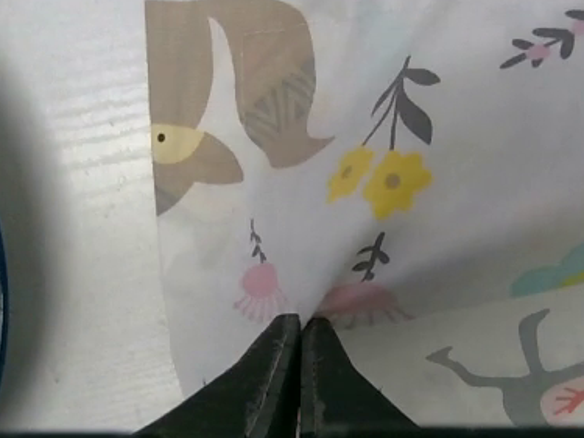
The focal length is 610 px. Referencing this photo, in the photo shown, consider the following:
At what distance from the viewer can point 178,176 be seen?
0.608 feet

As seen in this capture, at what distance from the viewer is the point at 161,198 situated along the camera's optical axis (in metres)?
0.187

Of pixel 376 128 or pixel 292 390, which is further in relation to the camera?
pixel 376 128

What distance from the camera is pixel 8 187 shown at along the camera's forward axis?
0.189 m

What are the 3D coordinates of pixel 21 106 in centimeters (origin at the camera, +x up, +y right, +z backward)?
(3.3, -8.0, -18.6)

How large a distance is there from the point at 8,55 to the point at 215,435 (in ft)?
0.494

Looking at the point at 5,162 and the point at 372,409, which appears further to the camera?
the point at 5,162

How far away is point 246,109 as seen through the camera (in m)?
0.180

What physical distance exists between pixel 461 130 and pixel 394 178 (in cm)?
2.3

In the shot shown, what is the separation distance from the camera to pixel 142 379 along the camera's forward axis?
7.67 inches

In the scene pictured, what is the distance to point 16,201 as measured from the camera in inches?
7.47

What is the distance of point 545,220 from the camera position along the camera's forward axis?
0.566 feet

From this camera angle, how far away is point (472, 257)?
0.176 metres

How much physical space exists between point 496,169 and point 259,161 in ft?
0.224

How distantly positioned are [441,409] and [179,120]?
0.118 m

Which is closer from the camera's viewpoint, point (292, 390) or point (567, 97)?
point (292, 390)

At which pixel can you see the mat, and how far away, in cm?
(534, 158), 17.1 cm

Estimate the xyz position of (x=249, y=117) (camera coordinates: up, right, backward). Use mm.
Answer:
(29, -12, -181)
